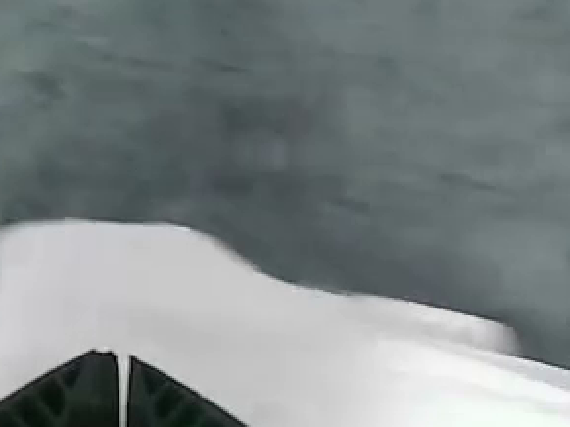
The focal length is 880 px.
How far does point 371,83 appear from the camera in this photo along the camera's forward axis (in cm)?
21.3

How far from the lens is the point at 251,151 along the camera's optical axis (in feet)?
0.653

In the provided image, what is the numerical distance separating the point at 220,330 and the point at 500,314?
6.6cm

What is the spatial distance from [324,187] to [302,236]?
13mm

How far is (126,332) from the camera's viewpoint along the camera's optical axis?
0.587ft

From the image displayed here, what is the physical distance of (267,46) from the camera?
0.679 feet

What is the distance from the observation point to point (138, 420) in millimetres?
121

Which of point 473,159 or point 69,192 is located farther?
point 473,159

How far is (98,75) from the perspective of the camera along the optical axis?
192mm

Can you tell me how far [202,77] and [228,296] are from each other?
2.00 inches

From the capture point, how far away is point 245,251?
0.632 ft

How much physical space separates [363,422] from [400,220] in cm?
4.7

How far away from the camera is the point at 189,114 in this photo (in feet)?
0.646

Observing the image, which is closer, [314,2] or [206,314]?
[206,314]

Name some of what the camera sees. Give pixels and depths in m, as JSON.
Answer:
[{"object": "folded white shirt", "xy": [355, 412], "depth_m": 0.189}]

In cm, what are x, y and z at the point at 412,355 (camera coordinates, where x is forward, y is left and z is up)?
(19.6, -2.7, -3.1)

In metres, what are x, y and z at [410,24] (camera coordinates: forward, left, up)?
(0.220, -0.030, 0.045)

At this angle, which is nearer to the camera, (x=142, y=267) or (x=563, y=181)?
(x=142, y=267)
